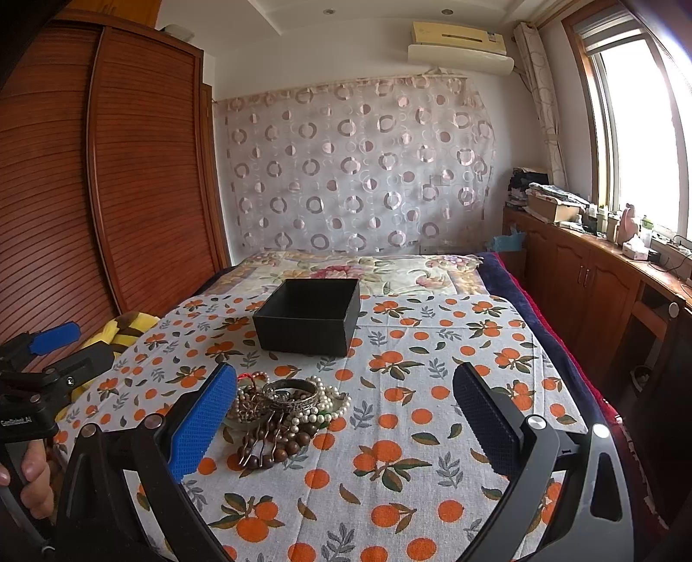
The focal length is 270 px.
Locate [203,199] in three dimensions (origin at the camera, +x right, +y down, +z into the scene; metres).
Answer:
(-0.759, -0.499, 1.232)

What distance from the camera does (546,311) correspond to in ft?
4.422

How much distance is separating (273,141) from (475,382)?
7.683 feet

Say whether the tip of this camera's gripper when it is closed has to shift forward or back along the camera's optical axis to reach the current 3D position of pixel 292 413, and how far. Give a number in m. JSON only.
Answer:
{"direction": "forward", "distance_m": 0.107}

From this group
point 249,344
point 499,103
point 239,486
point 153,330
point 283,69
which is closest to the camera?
point 239,486

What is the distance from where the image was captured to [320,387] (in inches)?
10.83

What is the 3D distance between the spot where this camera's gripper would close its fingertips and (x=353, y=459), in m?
0.135

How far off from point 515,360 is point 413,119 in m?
2.052

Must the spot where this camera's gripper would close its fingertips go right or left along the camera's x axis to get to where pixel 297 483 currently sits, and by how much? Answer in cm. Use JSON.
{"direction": "left", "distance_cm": 4.1}

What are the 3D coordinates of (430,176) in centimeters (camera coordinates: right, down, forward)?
(68.5, -91.4, 190.0)

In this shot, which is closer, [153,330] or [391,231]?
[153,330]

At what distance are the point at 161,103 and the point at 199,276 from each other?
3.040 ft

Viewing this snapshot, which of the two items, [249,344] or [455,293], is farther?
[455,293]

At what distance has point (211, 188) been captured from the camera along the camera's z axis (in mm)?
1320

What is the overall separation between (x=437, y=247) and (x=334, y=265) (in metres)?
1.100

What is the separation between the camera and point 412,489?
16.9 centimetres

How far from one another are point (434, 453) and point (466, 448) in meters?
0.031

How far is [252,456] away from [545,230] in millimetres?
1862

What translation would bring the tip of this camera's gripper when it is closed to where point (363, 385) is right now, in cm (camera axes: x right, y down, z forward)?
(2.1, 7.1, 16.1)

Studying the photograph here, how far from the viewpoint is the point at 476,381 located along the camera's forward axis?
8.5 centimetres

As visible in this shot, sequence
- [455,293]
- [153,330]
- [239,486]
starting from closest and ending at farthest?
[239,486] → [153,330] → [455,293]

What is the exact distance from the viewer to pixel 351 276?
1.281 meters

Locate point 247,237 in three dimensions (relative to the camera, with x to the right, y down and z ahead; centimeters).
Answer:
(-89.5, -50.4, 231.3)

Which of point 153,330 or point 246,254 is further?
point 246,254

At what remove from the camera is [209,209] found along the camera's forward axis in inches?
50.90

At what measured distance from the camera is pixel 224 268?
1.442 metres

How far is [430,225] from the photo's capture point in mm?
2065
